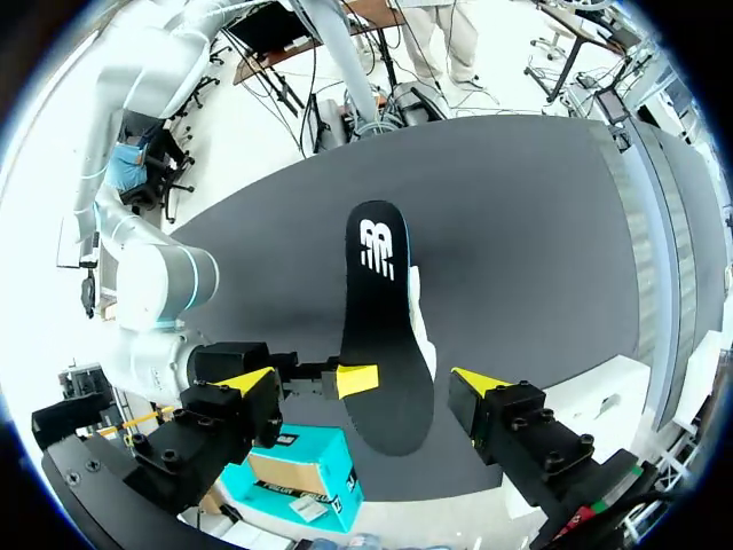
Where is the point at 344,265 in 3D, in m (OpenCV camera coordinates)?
(-0.044, -0.034, 0.526)

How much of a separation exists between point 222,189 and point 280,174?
1.449 meters

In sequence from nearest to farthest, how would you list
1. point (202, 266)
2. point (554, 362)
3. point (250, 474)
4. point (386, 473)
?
point (202, 266), point (554, 362), point (386, 473), point (250, 474)

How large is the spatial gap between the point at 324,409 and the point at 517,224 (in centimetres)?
61.9

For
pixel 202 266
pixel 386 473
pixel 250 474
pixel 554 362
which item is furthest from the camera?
pixel 250 474

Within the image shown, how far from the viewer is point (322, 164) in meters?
0.547

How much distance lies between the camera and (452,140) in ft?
1.543

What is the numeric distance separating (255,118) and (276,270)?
6.010 ft

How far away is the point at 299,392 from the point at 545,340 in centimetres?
50.8

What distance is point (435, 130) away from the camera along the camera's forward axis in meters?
0.480

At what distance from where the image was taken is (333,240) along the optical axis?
53.4 centimetres

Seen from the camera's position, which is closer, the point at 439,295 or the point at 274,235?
the point at 439,295

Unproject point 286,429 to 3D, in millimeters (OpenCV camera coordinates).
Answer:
(-205, 392, 531)

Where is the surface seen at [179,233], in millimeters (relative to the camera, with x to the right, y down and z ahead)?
(-686, -176, 691)

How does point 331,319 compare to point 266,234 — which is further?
point 266,234

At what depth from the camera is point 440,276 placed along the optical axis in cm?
47.6

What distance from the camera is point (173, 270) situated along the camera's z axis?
0.219 m

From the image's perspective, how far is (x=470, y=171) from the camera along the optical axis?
461 millimetres

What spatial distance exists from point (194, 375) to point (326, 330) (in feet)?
1.182

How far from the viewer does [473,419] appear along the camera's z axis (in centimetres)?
6.7

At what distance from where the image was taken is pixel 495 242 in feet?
1.472

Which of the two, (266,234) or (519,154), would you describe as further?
(266,234)

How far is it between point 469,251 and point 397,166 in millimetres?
244
